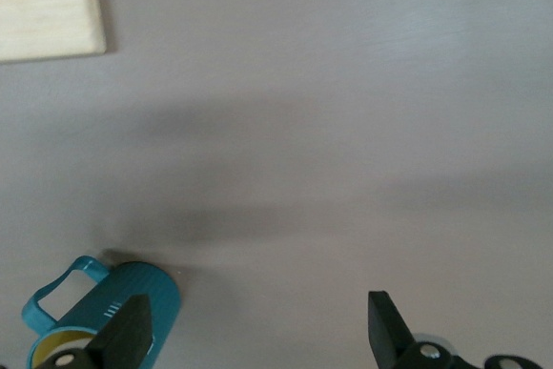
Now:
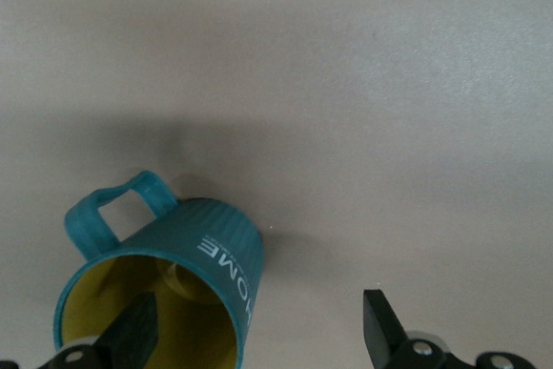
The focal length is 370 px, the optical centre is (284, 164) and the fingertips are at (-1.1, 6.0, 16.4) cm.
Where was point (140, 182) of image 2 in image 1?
[78, 264]
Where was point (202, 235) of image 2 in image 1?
[111, 302]
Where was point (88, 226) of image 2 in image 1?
[34, 315]
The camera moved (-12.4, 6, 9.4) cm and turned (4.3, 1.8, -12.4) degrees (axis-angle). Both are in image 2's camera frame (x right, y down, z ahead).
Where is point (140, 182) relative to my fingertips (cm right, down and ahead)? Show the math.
In image 1: (78, 264)
Lens distortion: small
With the camera's turn undone = (78, 264) rotated by (-4.3, -1.8, 12.4) degrees = (38, 246)
Shift in x = 38 - 140 = -102 px
Pixels from centre = 38 - 284 = -246 px
Depth = (focal length × move right - pixels from centre × move ahead) / shift = (370 × (-12.4) - (-246) × 9.4) / (-102) = (-4588 - (-2312.4)) / (-102) = -2275.6 / (-102) = 22.3 cm
Right of the camera = (x - centre x) × depth / focal length = (140 - 284) × 22.3 / 370 = -8.7 cm
Down from the camera = (y - centre y) × depth / focal length = (182 - 164) × 22.3 / 370 = 1.1 cm
Offset = (right, down, depth) - fingertips = (-8.7, 1.1, 22.3) - (-1.1, 6.0, 16.4) = (-7.6, -4.9, 5.9) cm
Between the fingers? no
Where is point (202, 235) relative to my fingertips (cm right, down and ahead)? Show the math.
In image 1: (111, 302)
Lens distortion: small
With the camera's turn undone = (111, 302) rotated by (-4.3, -1.8, 12.4) degrees = (62, 293)
Shift in x = 62 - 202 = -140 px
Pixels from centre = 62 - 284 = -222 px
Depth = (focal length × move right - pixels from centre × move ahead) / shift = (370 × (-12.4) - (-222) × 9.4) / (-140) = (-4588 - (-2086.8)) / (-140) = -2501.2 / (-140) = 17.9 cm
Right of the camera = (x - centre x) × depth / focal length = (202 - 284) × 17.9 / 370 = -4.0 cm
Down from the camera = (y - centre y) × depth / focal length = (235 - 164) × 17.9 / 370 = 3.4 cm
Offset = (right, down, depth) - fingertips = (-4.0, 3.4, 17.9) - (-1.1, 6.0, 16.4) = (-2.9, -2.6, 1.5) cm
Between the fingers? no
